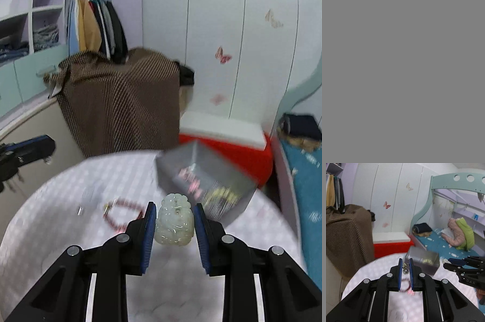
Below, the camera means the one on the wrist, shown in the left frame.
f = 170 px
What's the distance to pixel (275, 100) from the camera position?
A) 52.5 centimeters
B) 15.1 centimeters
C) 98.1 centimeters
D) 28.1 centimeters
C
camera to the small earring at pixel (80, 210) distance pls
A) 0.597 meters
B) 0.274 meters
B
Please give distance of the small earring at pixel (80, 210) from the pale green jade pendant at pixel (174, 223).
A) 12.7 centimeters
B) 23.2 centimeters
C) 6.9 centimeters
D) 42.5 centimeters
B
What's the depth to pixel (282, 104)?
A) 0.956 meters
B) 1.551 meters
A
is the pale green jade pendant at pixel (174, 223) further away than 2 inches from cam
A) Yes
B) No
A
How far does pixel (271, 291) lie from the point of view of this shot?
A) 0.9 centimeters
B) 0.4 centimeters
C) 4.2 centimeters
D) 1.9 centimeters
C
